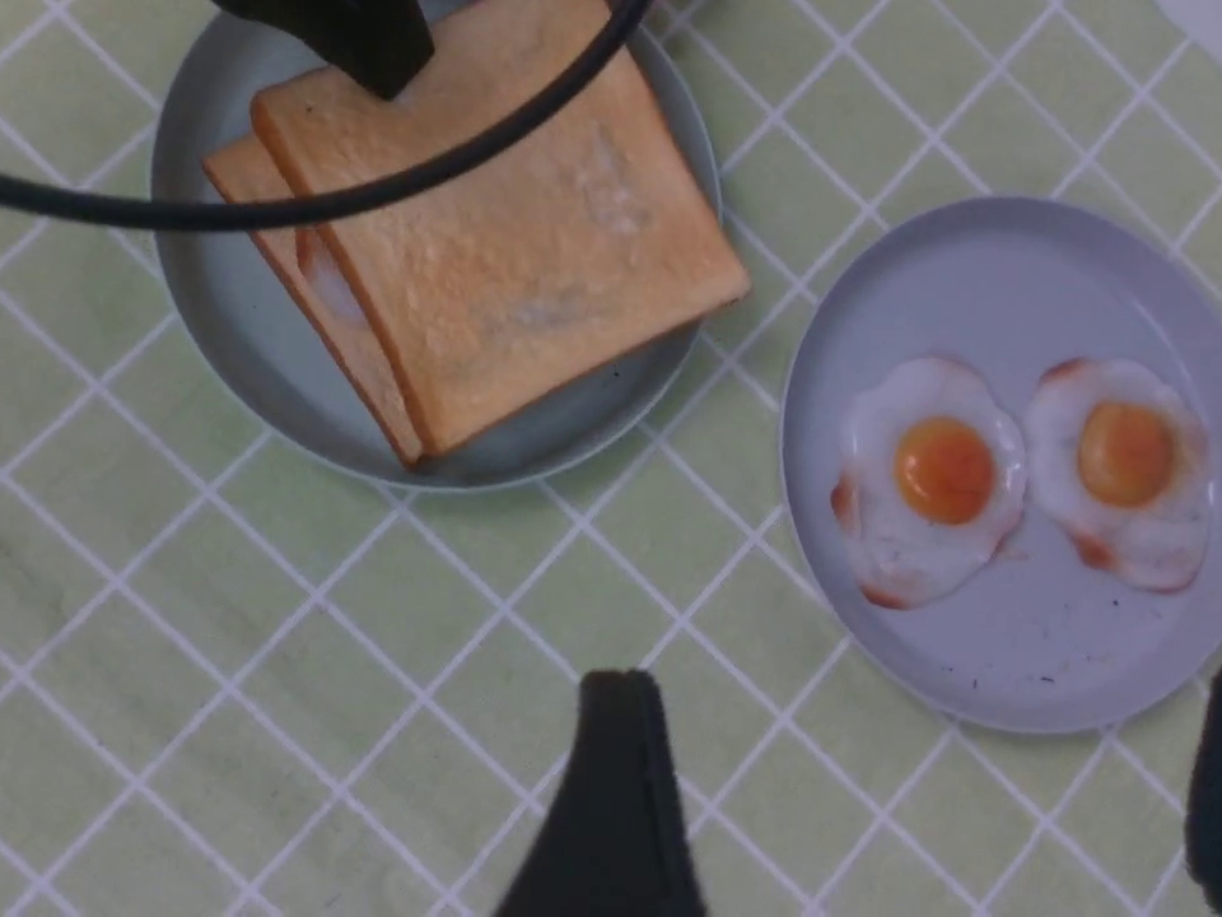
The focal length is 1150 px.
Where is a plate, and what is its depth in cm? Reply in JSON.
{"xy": [1010, 282], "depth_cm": 42.8}
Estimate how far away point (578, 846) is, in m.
0.08
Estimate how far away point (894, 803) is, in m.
0.40
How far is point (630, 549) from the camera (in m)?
0.39
